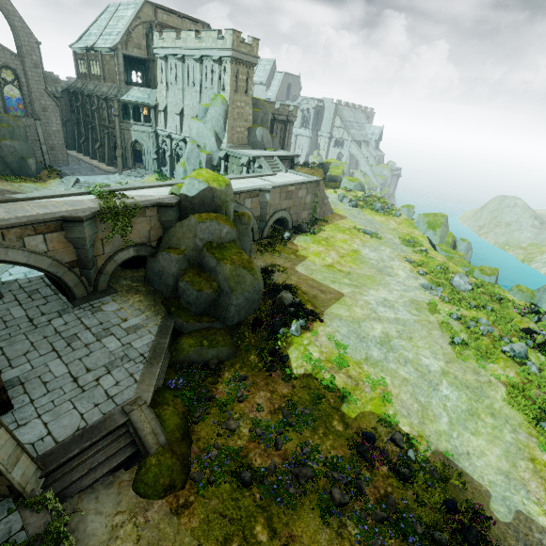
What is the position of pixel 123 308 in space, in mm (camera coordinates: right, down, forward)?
(-8288, 1949, 16947)

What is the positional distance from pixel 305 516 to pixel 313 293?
12439 mm

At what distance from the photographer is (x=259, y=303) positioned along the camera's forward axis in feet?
58.0

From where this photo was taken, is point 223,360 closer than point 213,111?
Yes

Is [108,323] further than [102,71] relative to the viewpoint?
No

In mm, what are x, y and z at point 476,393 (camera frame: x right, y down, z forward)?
(10254, 6013, 15125)

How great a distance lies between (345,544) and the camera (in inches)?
387

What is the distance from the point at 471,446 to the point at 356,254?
55.3 ft

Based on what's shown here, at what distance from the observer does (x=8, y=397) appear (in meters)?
10.9

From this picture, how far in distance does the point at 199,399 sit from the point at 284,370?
14.2 feet

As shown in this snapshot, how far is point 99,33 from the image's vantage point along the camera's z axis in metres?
40.3

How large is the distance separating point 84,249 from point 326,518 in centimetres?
1593

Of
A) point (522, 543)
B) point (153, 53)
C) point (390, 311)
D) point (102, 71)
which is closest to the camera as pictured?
point (522, 543)

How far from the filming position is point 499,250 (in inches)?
2258

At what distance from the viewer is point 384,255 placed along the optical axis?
28077mm

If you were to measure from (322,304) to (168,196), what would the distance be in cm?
1246

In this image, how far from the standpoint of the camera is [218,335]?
16.4 meters

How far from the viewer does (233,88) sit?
31.9 metres

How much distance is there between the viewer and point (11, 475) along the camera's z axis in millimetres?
8535

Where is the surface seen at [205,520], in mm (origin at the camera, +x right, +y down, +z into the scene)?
(-2157, 7961, 9934)

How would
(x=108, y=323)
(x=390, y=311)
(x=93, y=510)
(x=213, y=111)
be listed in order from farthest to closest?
(x=213, y=111)
(x=390, y=311)
(x=108, y=323)
(x=93, y=510)

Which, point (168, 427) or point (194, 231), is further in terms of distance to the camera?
point (194, 231)

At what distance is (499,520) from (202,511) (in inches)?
416
